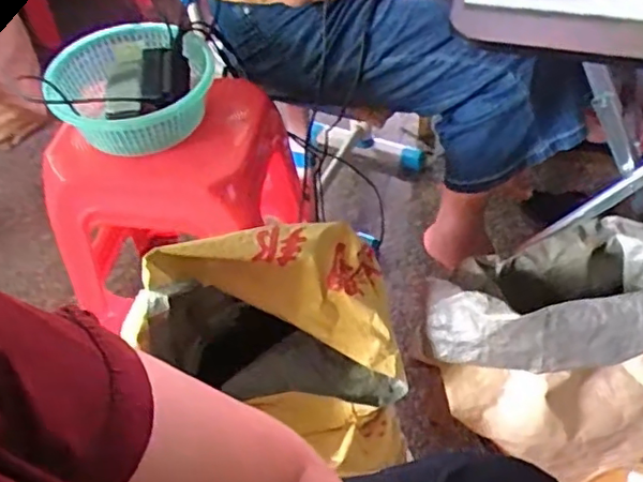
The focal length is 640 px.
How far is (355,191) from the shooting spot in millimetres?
1551

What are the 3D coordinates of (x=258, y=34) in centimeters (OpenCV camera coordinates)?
(-10.3, -33.9, 105.6)

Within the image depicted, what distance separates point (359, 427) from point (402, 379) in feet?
0.32

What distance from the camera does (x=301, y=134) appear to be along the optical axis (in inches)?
47.83

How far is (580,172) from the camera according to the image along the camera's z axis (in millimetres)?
1584

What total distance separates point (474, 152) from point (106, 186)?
1.944ft

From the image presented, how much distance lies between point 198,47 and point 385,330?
53.0 centimetres

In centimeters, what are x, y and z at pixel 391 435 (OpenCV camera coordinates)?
(10.4, 28.7, 94.7)

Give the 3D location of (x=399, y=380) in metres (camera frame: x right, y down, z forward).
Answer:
(0.115, 0.207, 0.948)

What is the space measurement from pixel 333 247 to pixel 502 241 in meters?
0.73

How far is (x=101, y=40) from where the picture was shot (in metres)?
1.04

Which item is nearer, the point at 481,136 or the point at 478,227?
the point at 481,136

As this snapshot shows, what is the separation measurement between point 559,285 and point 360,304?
1.093 feet

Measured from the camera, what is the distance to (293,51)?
102.7 centimetres

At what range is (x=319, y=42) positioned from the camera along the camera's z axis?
39.56 inches

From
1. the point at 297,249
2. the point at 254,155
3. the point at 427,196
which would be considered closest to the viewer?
the point at 297,249

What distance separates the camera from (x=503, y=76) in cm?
96.1

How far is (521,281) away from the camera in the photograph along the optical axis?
1.03 m

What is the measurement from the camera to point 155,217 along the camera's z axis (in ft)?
3.18

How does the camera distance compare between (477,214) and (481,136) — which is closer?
(481,136)

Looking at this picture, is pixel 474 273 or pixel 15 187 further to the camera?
pixel 15 187

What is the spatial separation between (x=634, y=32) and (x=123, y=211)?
737mm

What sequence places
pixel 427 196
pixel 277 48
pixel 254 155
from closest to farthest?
pixel 277 48 → pixel 254 155 → pixel 427 196
